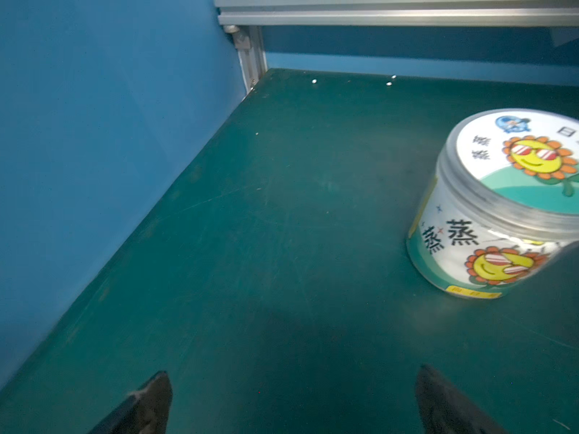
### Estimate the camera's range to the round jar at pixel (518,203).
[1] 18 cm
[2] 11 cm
2

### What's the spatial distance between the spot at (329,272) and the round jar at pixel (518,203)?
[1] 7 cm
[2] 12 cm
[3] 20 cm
2

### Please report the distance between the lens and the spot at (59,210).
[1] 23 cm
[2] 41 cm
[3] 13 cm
1

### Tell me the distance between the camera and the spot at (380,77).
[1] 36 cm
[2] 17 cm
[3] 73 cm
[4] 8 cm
1

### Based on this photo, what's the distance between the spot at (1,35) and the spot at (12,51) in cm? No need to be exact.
1 cm.

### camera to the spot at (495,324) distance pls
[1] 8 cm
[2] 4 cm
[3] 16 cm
3

